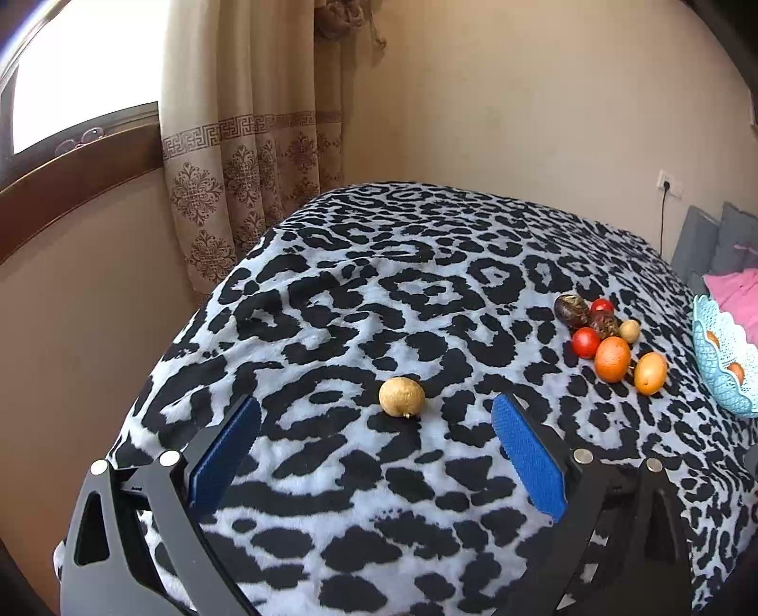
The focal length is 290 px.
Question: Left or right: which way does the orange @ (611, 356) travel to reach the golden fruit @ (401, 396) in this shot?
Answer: left

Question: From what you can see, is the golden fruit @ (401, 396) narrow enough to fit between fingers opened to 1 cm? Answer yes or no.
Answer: No

